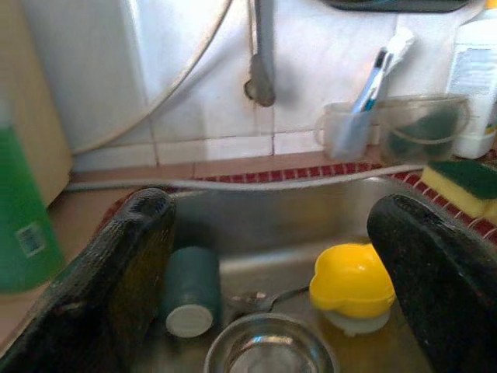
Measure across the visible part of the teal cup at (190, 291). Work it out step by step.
Real size ≈ 11.5 cm
Edge pixels: (190, 246), (190, 337)
Apparent size = 337 - 246 = 91 px
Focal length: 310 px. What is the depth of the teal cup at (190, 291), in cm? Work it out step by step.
Distance from the camera = focal length · real size / apparent size = 310 · 11.5 / 91 = 39.2 cm
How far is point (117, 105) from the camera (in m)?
0.450
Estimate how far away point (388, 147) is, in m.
0.451
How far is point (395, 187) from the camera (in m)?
0.444
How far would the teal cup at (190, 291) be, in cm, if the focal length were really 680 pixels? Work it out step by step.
Distance from the camera = focal length · real size / apparent size = 680 · 11.5 / 91 = 85.9 cm
